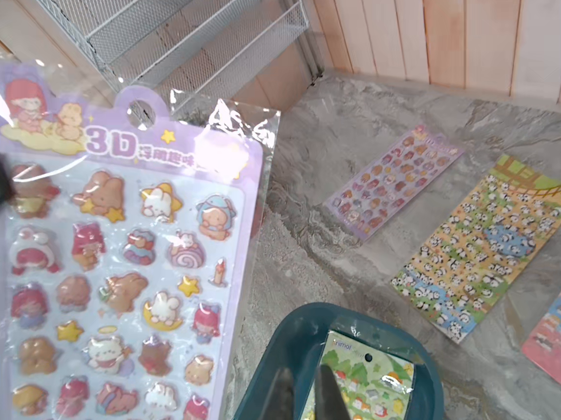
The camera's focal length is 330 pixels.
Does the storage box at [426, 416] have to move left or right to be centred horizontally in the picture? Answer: left
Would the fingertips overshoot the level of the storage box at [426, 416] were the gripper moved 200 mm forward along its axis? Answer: yes
